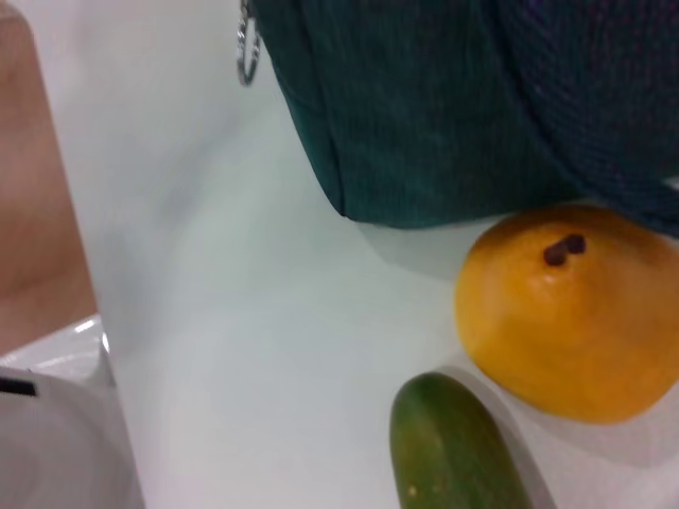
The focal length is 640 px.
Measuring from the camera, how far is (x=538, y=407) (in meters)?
0.212

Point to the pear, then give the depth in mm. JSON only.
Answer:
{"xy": [573, 312], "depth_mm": 179}

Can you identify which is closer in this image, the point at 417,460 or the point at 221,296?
the point at 417,460

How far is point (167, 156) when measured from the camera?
311 millimetres

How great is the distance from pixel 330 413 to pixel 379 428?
2.1 centimetres

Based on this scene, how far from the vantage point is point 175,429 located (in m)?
0.279

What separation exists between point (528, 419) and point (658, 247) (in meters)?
0.078

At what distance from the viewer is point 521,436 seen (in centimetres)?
23.4

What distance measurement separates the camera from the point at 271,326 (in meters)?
0.273

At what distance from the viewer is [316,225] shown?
0.905ft

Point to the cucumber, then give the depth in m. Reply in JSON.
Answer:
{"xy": [456, 451], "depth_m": 0.202}

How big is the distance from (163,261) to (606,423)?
0.651 feet

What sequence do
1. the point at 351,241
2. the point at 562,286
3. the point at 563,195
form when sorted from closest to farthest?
the point at 562,286, the point at 563,195, the point at 351,241

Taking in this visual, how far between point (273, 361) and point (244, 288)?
35 millimetres

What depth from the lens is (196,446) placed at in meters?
0.274

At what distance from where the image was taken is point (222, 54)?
31.4 centimetres

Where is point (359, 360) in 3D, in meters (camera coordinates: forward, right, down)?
(0.257, 0.005, 0.041)

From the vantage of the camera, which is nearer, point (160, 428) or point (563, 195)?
point (563, 195)

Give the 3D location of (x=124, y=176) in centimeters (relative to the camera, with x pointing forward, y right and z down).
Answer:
(31.8, -10.9, -3.9)
